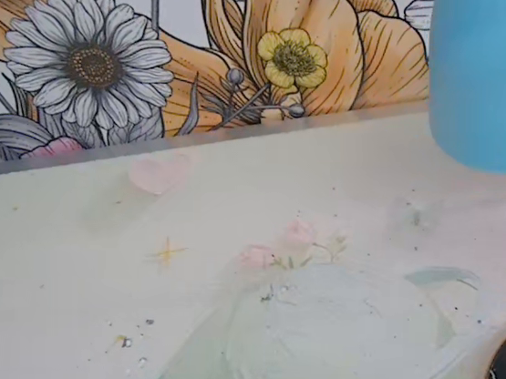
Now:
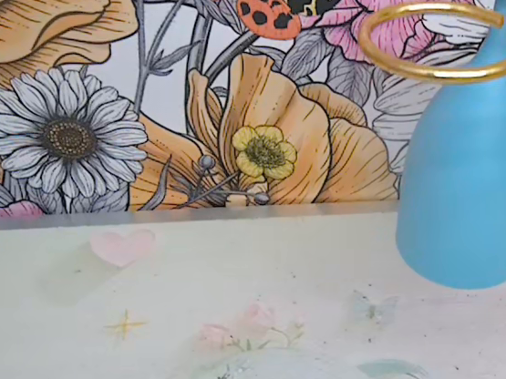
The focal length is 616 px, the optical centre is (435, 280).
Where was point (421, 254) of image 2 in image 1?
[458, 139]
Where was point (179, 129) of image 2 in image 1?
[201, 43]
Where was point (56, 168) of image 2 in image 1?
[86, 99]
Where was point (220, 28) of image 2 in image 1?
out of view
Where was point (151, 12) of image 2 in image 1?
out of view
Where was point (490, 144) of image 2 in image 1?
out of view
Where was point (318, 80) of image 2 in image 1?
out of view
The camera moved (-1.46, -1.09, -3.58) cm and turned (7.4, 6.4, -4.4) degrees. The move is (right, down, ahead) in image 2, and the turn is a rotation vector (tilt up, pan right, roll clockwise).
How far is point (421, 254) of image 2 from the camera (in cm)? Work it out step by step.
Match in image 1: (458, 139)
Lens distortion: small, but non-square pixels can throw off triangulation
Depth: about 34.0 cm
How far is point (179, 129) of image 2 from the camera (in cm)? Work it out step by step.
Match in image 1: (201, 43)
Lens distortion: small, but non-square pixels can throw off triangulation
Depth: about 56.9 cm
